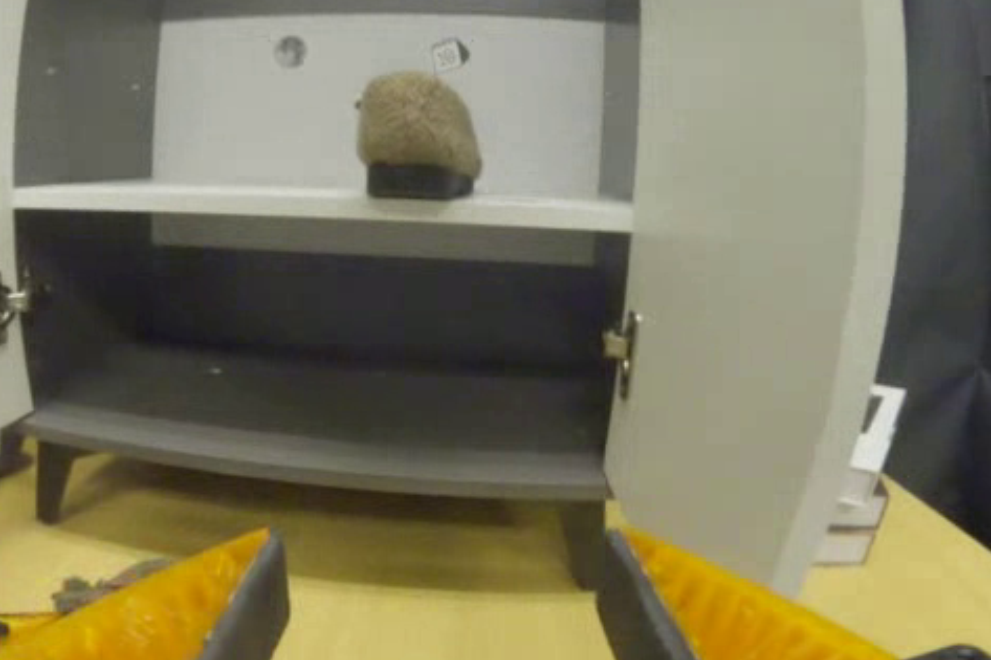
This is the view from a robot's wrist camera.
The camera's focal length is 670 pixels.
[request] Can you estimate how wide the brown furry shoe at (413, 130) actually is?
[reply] About 6.8 cm, judging by the image.
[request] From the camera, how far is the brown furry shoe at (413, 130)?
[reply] 37.2 cm, roughly.
